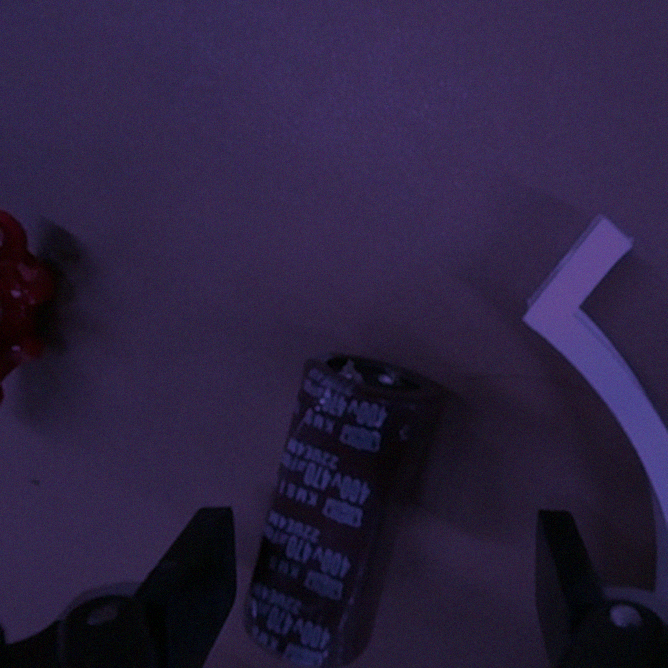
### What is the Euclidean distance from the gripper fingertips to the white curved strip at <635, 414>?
Roughly 67 mm.

